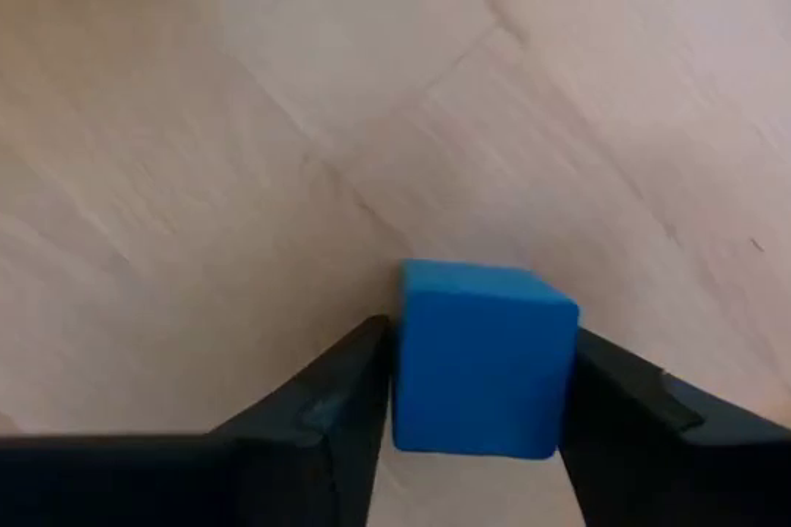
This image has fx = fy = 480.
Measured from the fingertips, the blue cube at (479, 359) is 3 centimetres away.
